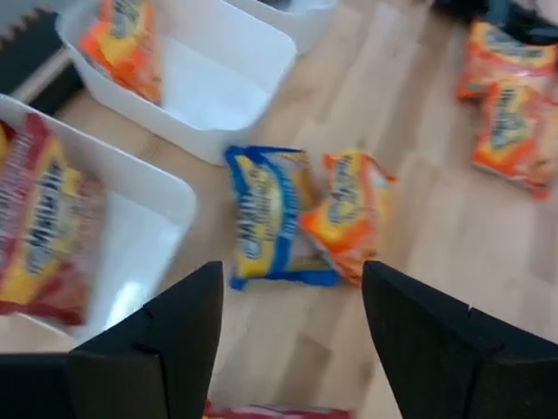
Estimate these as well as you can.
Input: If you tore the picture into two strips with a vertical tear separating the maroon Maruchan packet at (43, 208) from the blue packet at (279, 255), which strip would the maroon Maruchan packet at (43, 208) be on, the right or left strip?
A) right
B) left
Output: B)
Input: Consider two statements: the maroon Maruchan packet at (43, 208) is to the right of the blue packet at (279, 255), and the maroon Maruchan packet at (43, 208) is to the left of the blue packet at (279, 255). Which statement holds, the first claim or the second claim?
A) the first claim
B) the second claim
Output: B)
